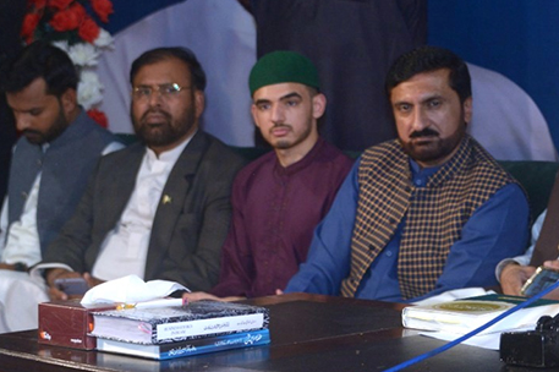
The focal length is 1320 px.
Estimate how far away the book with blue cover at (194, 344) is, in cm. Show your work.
Opposite edges: (96, 350), (271, 340)
Physical span ≈ 32.5 cm
Apparent span = sqrt((271 - 96)^2 + (350 - 340)^2) = 175 px
Distance from the camera = focal length * physical span / apparent span = 1320 * 32.5 / 175 = 245.1 cm
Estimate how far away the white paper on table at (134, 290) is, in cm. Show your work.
Opposite edges: (82, 296), (186, 288)
Physical span ≈ 21.5 cm
Apparent span = sqrt((186 - 82)^2 + (296 - 288)^2) = 104 px
Distance from the camera = focal length * physical span / apparent span = 1320 * 21.5 / 104 = 272.9 cm
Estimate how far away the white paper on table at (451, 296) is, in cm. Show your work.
Opposite edges: (408, 304), (493, 290)
Physical span ≈ 19.1 cm
Apparent span = sqrt((493 - 408)^2 + (304 - 290)^2) = 86 px
Distance from the camera = focal length * physical span / apparent span = 1320 * 19.1 / 86 = 293.2 cm
